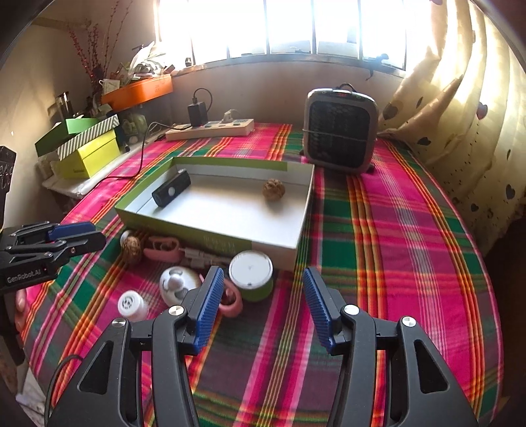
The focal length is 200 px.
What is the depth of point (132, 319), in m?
0.137
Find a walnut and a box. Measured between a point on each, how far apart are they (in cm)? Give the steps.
Walnut: at (273, 189), depth ≈ 24.6 cm
Box: at (223, 215), depth ≈ 24.6 cm
Offset across the image ≈ 6.9 cm
Depth offset = 24.6 - 24.6 = 0.0 cm
Straight-line distance = sqrt(offset across the image^2 + depth offset^2) = sqrt(6.9^2 + 0.0^2) = 6.9 cm
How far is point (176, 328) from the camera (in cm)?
6.8
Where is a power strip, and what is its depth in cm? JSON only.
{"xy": [242, 126], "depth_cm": 45.5}
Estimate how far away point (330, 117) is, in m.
0.260
